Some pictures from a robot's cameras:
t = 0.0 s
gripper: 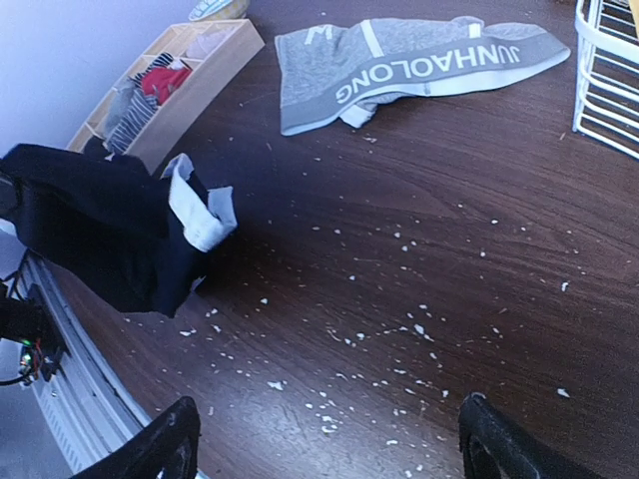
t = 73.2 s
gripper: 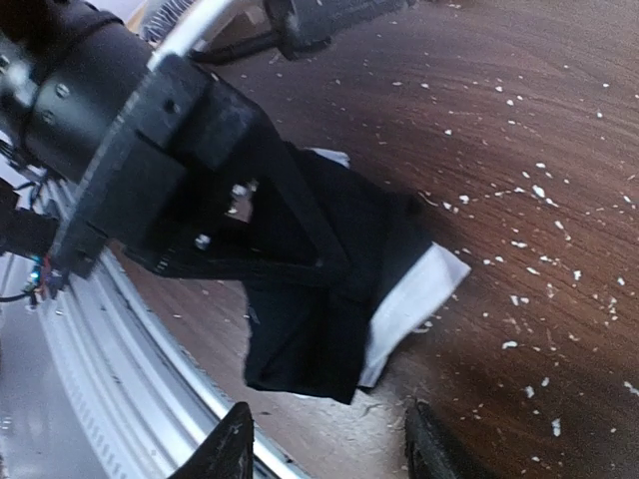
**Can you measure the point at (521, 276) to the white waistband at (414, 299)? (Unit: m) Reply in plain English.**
The white waistband at (414, 299) lies at a distance from the point at (521, 276) of about 0.055 meters.

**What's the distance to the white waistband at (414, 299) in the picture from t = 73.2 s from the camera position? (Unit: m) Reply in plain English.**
The range from the camera to the white waistband at (414, 299) in the picture from t = 73.2 s is 0.136 meters.

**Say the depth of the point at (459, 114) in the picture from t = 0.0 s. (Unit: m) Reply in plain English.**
The distance between the lens and the point at (459, 114) in the picture from t = 0.0 s is 0.262 meters.

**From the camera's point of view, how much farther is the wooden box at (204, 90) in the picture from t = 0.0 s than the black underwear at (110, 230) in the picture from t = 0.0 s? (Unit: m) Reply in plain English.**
The difference in camera distance, the wooden box at (204, 90) in the picture from t = 0.0 s minus the black underwear at (110, 230) in the picture from t = 0.0 s, is 0.209 meters.

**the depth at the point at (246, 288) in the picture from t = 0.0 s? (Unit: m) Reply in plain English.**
The depth of the point at (246, 288) in the picture from t = 0.0 s is 0.272 meters.

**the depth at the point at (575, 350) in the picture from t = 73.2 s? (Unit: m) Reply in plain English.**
From where the picture was taken, the point at (575, 350) in the picture from t = 73.2 s is about 0.117 meters away.

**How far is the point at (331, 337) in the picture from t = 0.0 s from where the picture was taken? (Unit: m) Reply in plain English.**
The estimated depth of the point at (331, 337) in the picture from t = 0.0 s from the camera is 0.229 meters.

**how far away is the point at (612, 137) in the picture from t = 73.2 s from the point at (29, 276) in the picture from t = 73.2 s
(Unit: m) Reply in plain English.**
The point at (29, 276) in the picture from t = 73.2 s and the point at (612, 137) in the picture from t = 73.2 s are 0.578 meters apart.

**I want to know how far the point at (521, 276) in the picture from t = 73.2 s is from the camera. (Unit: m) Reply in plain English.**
The camera is separated from the point at (521, 276) in the picture from t = 73.2 s by 0.139 meters.

